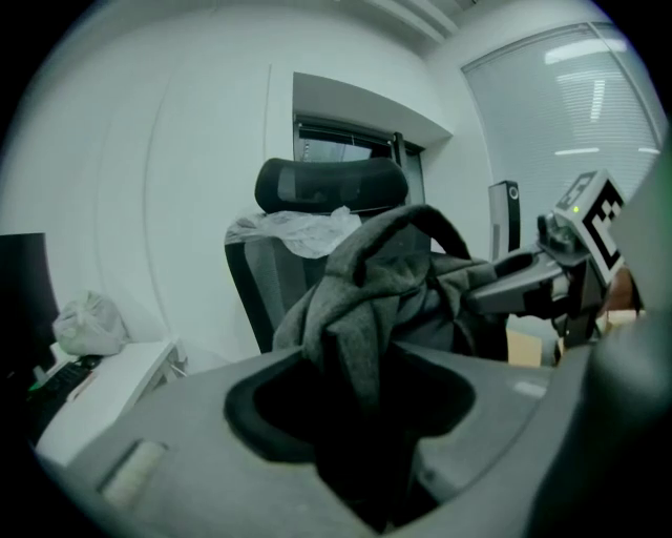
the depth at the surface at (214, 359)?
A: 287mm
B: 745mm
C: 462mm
C

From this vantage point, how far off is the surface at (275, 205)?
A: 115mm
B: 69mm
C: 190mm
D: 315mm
D

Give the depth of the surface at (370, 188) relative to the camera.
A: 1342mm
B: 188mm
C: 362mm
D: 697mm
C

